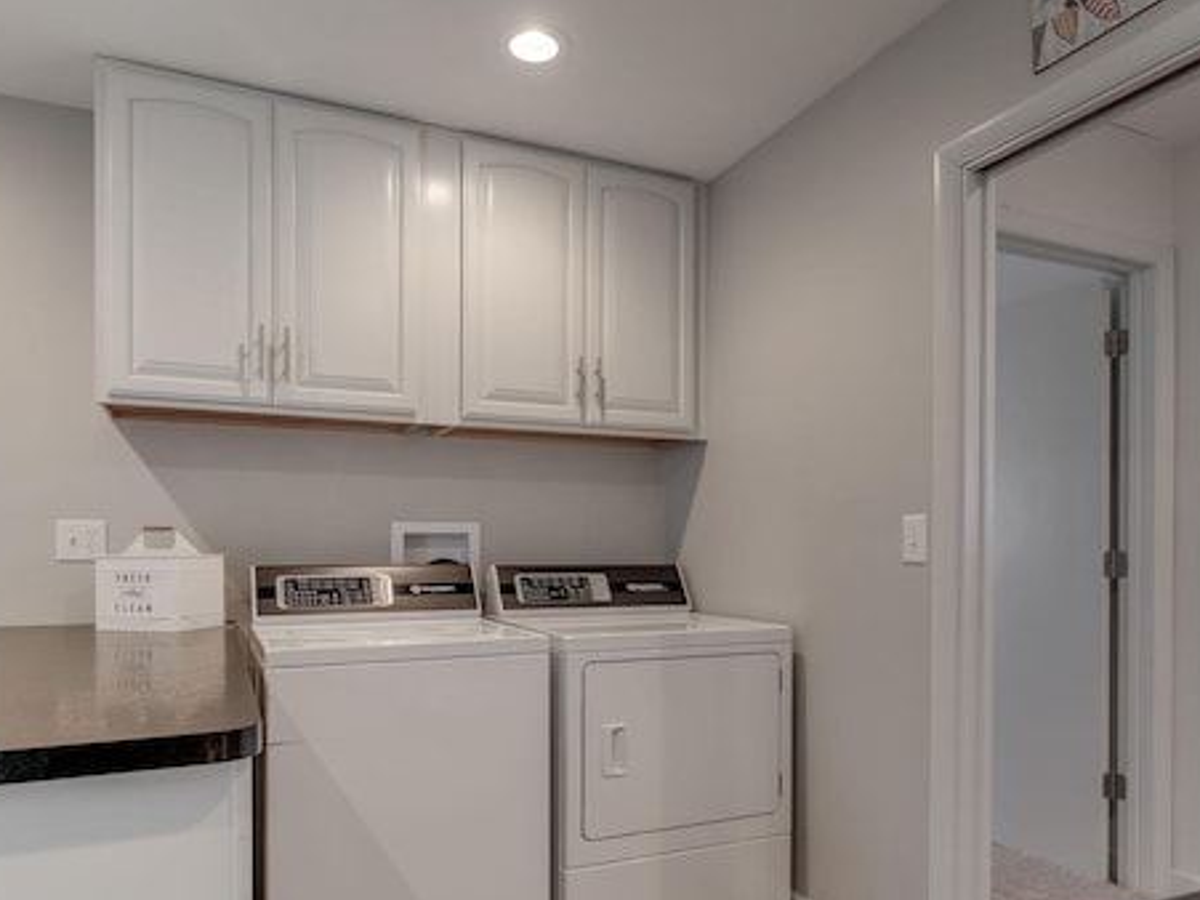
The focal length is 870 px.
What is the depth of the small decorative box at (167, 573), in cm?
221.1
